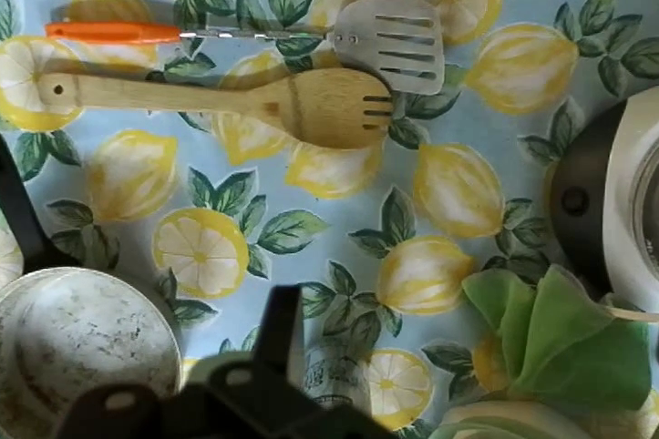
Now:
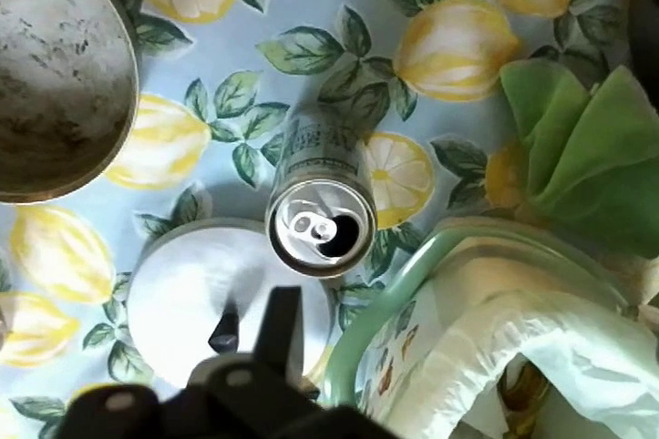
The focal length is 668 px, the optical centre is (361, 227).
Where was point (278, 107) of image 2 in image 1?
hidden
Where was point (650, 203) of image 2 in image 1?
[617, 364]
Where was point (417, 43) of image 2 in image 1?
[391, 276]
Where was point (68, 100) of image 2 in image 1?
[130, 376]
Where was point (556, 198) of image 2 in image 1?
[534, 377]
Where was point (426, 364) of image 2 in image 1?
out of view
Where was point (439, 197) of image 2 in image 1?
[440, 392]
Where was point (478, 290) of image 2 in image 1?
out of view
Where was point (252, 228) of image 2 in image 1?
out of view
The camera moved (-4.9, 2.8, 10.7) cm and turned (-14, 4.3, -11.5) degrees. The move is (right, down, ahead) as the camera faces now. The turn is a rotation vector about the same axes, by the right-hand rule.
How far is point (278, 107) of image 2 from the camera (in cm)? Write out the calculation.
Match in image 1: hidden, so can't triangulate
Depth ≈ 45.7 cm
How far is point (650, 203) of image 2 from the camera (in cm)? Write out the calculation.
Match in image 1: (617, 364)
Lens distortion: small
Corrected for the turn = (617, 364) rotated by (14, -4.3, 11.5) degrees = (540, 239)
Shift in x = 540 - 650 = -110 px
Pixels from centre = 540 - 361 = 179 px
Depth = (focal length * move right - pixels from centre * move ahead) / shift = (668 * (-4.9) - 179 * 10.7) / (-110) = (-3273.2 - 1915.3) / (-110) = -5188.5 / (-110) = 47.2 cm
